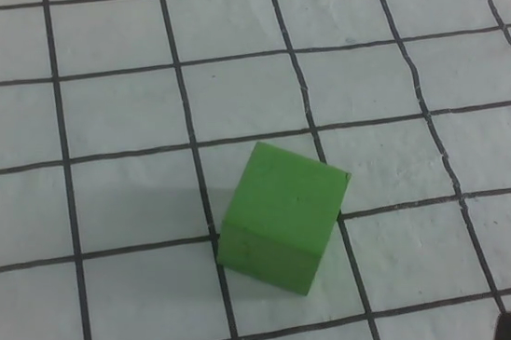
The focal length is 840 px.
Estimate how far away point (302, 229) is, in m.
0.269
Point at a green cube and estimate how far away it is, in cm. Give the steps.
Location: (283, 216)
Edges: (258, 279), (303, 156)
Apparent size = √((303 - 258)² + (279 - 156)²) = 131 px
Physical size ≈ 4.6 cm
Distance = focal length × physical size / apparent size = 840 × 4.6 / 131 = 29.5 cm
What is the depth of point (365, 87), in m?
0.346
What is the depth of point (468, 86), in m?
0.353
